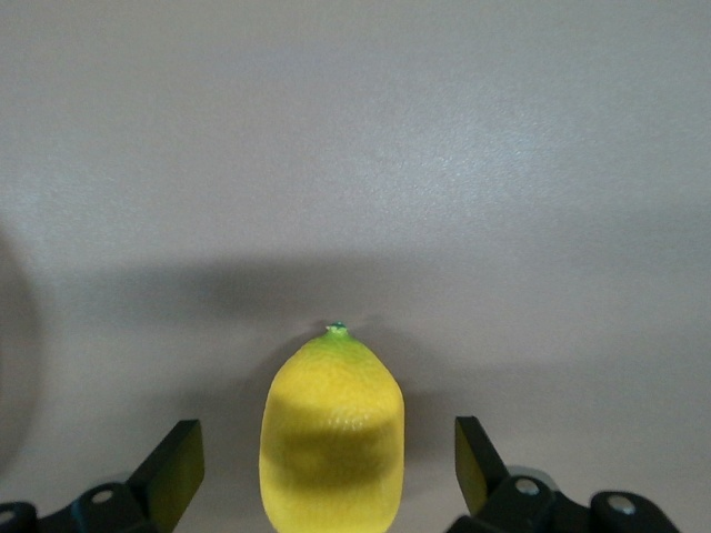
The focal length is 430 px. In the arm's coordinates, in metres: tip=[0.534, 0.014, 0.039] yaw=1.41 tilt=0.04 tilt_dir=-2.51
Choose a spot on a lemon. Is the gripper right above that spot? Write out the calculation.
Lemon: at (334, 433)
Going straight down, the gripper lands at: (329, 424)
Error right in the image ≈ 0.002 m
Error up in the image ≈ 0.001 m
Image right, in the arm's axes = (cos(yaw), sin(yaw)) = (cos(1.41), sin(1.41)) = (0.160, 0.987)
Image up, in the arm's axes = (-sin(yaw), cos(yaw)) = (-0.987, 0.160)
Move = error right × image right + error up × image up = 0.002 × (0.160, 0.987) + 0.001 × (-0.987, 0.160) = (-0.001, 0.002) m
New position = tip + move = (0.534, 0.014) + (-0.001, 0.002) = (0.533, 0.016) m
Distance to move = √((-0.001)² + 0.002²) = 0.002 m
Lined up (within 0.02 m)? 0.002 < 0.02, so yes
